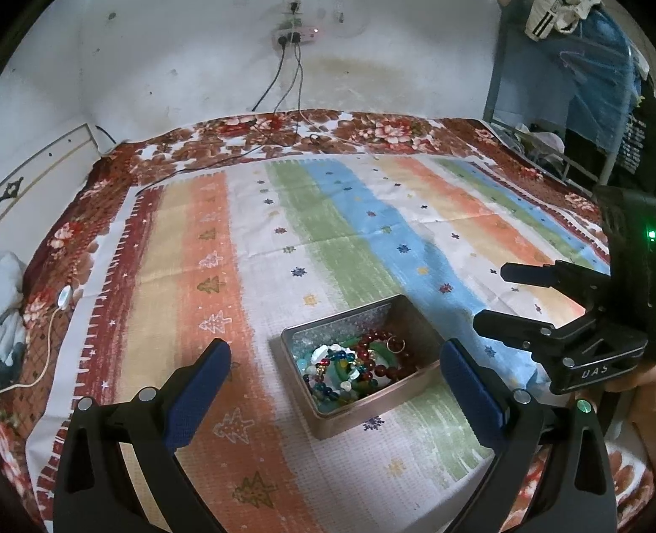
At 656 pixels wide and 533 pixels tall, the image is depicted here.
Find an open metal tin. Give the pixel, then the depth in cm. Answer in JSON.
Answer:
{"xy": [409, 390], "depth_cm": 21.7}

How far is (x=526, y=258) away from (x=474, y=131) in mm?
970

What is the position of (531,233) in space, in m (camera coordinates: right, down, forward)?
(0.543, -0.091, 0.537)

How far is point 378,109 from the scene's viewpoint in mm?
1092

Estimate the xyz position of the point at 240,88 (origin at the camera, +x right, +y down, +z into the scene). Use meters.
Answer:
(-0.375, -0.753, 0.870)

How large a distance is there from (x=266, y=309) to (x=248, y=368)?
0.09m

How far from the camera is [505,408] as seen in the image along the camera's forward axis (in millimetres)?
58

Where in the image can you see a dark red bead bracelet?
[383,373]

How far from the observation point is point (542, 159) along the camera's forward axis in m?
1.00

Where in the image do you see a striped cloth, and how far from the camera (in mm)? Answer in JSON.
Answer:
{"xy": [330, 227], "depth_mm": 484}

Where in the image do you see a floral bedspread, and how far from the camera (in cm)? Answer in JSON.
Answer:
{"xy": [245, 130], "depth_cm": 90.2}

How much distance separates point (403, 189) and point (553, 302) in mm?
454

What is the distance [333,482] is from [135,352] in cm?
27.3

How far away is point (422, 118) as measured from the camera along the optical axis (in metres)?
1.07

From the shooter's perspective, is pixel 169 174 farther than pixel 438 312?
Yes

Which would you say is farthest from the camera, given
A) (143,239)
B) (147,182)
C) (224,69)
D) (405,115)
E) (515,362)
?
(405,115)

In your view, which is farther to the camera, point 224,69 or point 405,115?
point 405,115

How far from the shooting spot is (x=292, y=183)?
0.62m

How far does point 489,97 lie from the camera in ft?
3.70

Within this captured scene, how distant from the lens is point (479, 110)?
1188 millimetres

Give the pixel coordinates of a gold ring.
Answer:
(395, 345)

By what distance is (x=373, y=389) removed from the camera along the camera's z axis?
0.24 m
